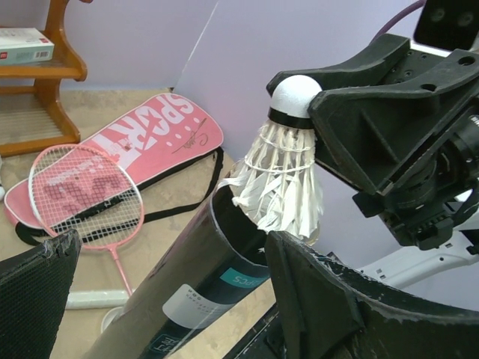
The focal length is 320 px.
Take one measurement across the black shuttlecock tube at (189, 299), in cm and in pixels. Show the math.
Real size: about 6.5 cm
Endpoints: (152, 270), (215, 319)
Size in pixels = sqrt((215 - 152)^2 + (319 - 270)^2) = 80 px
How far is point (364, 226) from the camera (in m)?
0.81
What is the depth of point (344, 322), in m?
0.08
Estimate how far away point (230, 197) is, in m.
0.19
